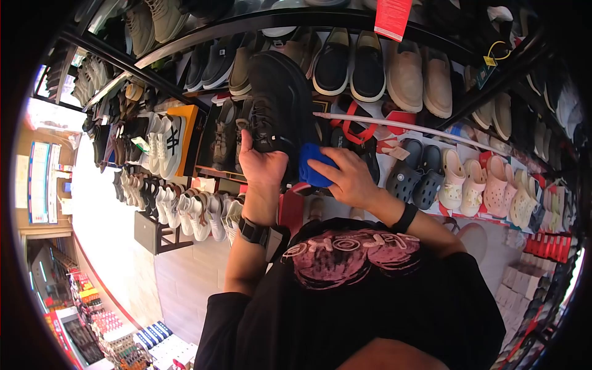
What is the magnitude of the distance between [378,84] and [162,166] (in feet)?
2.727

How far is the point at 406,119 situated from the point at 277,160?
1.785 ft

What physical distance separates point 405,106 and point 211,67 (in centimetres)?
61.3

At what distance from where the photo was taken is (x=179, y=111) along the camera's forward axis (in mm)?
671

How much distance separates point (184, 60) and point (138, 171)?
965 mm

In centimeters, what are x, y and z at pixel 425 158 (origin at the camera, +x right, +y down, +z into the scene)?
(46.4, -11.9, 61.5)

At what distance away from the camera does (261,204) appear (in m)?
0.312

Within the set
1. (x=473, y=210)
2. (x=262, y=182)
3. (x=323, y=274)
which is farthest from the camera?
(x=473, y=210)

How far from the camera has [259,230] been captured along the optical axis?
1.036 feet

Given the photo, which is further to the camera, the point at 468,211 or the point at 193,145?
the point at 193,145

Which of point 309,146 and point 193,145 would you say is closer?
point 309,146

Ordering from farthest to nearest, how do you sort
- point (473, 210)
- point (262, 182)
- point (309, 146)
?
point (473, 210), point (309, 146), point (262, 182)

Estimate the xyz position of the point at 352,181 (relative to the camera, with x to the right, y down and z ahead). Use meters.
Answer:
(0.083, -0.014, 0.320)

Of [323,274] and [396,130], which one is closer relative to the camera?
[323,274]

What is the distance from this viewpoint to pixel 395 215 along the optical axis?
326 millimetres

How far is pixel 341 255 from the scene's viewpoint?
0.756 feet

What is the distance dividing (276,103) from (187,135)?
597mm

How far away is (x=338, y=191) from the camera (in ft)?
1.124

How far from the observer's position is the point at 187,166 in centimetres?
72.8

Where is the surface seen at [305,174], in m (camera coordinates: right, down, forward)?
(0.003, -0.026, 0.336)

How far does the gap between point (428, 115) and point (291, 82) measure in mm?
594

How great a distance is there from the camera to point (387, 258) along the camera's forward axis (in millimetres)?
213

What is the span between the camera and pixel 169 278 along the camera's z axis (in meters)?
1.471
